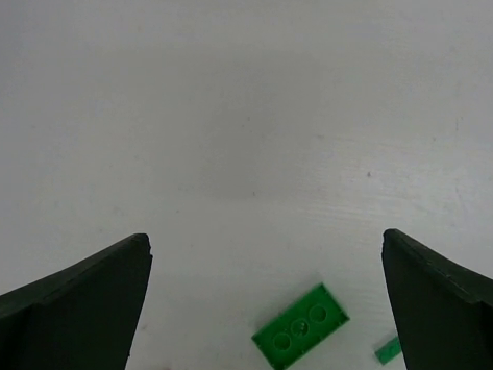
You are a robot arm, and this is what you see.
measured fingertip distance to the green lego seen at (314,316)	16.1 cm
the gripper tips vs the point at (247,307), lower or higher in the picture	higher
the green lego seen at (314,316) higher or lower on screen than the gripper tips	lower
